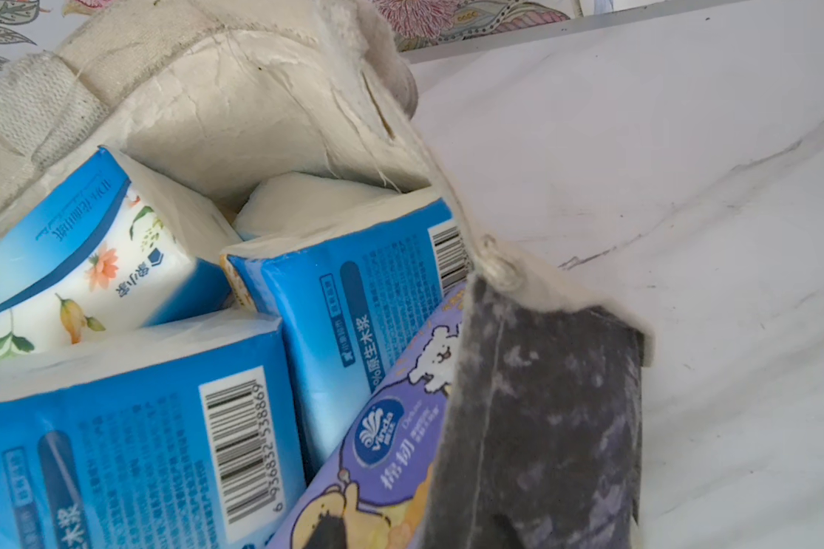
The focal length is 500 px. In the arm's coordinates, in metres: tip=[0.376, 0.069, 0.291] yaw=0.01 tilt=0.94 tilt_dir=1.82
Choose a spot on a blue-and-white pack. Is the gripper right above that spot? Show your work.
Blue-and-white pack: pixel (119, 451)
Where the gripper would land: (539, 524)
Gap right in the image ≈ -0.086 m
Gap up in the image ≈ 0.019 m
Image right, in the arm's axes = (cos(yaw), sin(yaw)) = (cos(0.01), sin(0.01)) = (1.000, 0.010)
Image up, in the arm's axes = (-sin(yaw), cos(yaw)) = (-0.010, 1.000)
Move = gap right × image right + gap up × image up = -0.086 × (1.000, 0.010) + 0.019 × (-0.010, 1.000) = (-0.086, 0.018) m
New position = tip + move = (0.376, 0.069) + (-0.086, 0.018) = (0.290, 0.087) m
Length of the move = √((-0.086)² + 0.018²) = 0.088 m
Lined up (within 0.02 m)? 0.088 ≥ 0.02, so no
